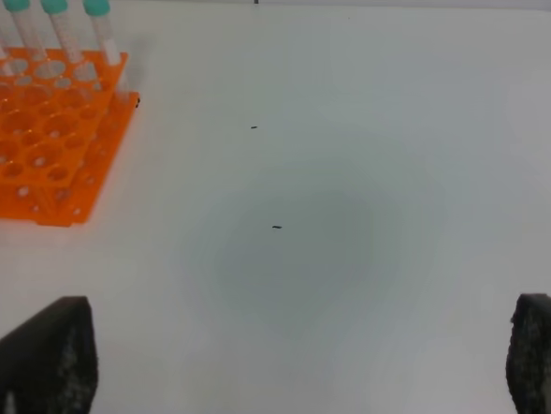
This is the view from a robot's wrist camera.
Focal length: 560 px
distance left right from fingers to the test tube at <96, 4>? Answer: Estimate: 15.7 cm to the left.
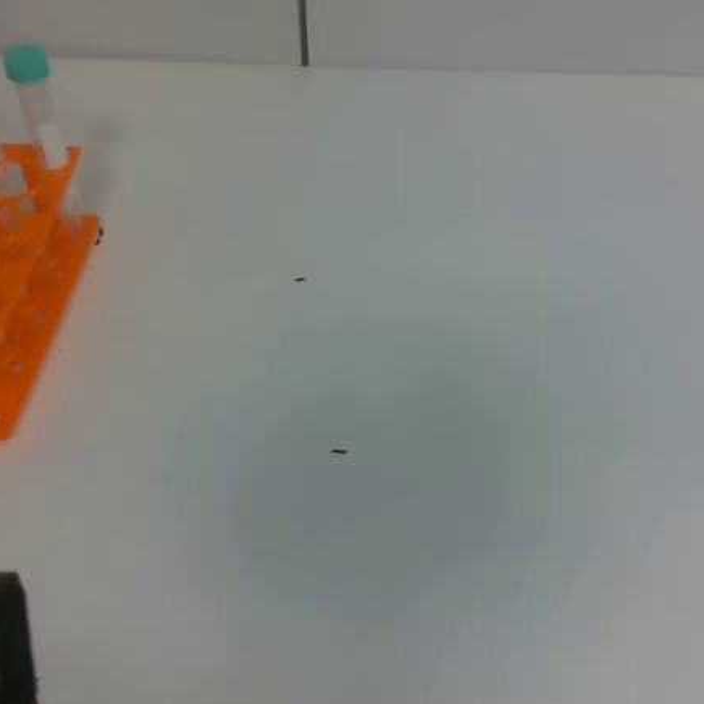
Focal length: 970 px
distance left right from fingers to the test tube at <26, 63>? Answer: Estimate: 16.0 cm to the left.
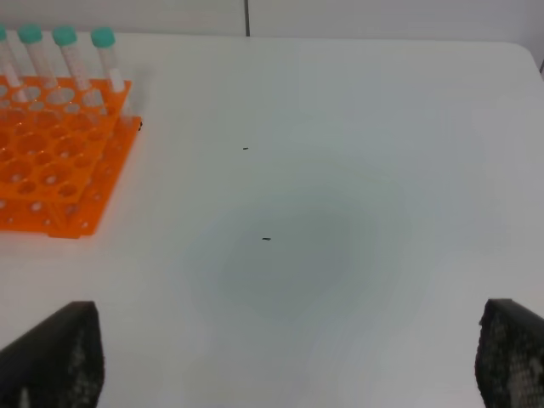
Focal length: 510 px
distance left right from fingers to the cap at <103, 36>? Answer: Estimate: 15.7 cm to the left.
